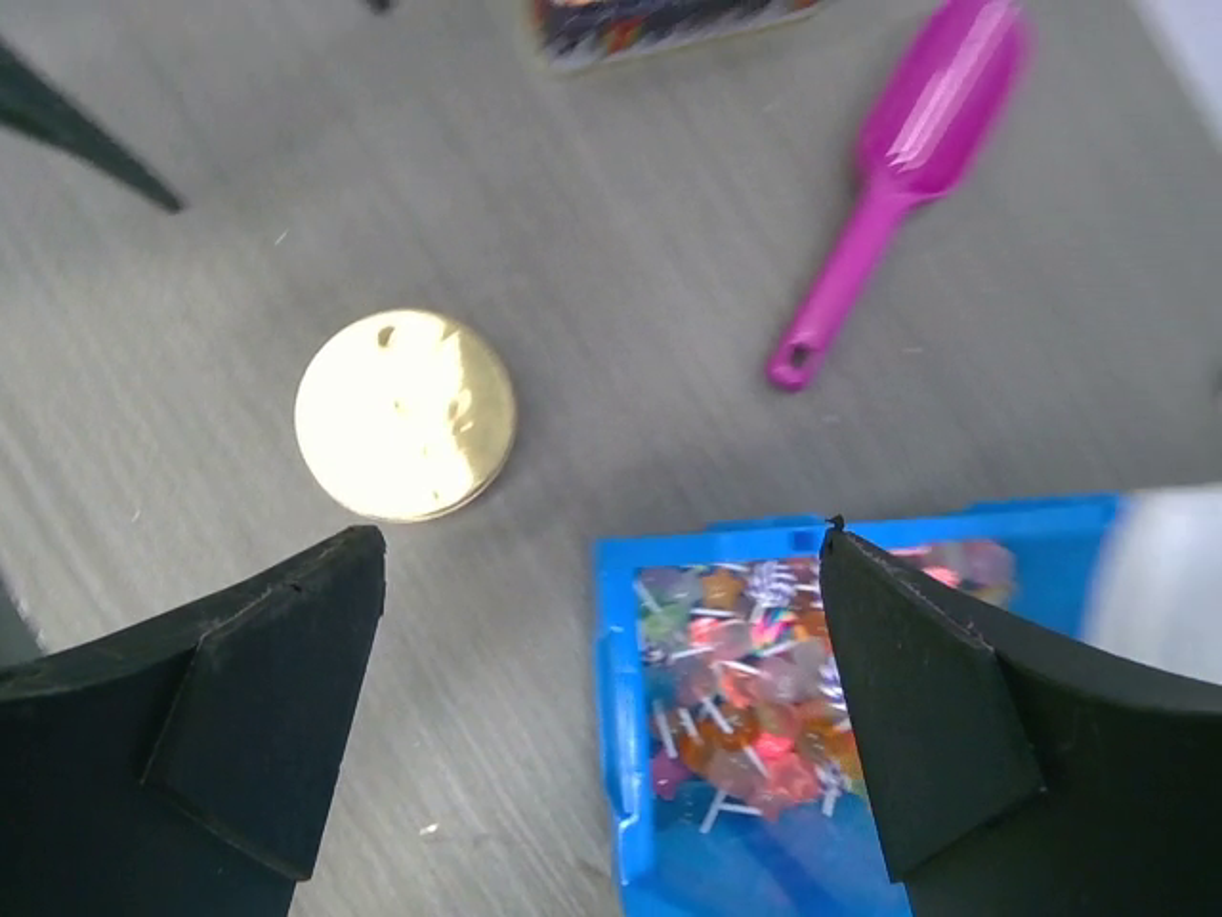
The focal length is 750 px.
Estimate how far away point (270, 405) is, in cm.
34.6
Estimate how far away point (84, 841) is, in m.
0.067
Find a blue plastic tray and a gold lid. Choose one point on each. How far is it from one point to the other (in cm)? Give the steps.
Blue plastic tray: pixel (791, 868), depth ≈ 30.8 cm
Gold lid: pixel (405, 419), depth ≈ 29.0 cm
Offset across the image ≈ 24.1 cm
Depth offset = 30.8 − 29.0 = 1.8 cm
Straight-line distance = √(offset across the image² + depth offset²) = √(24.1² + 1.8²) = 24.2 cm
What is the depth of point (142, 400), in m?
0.336
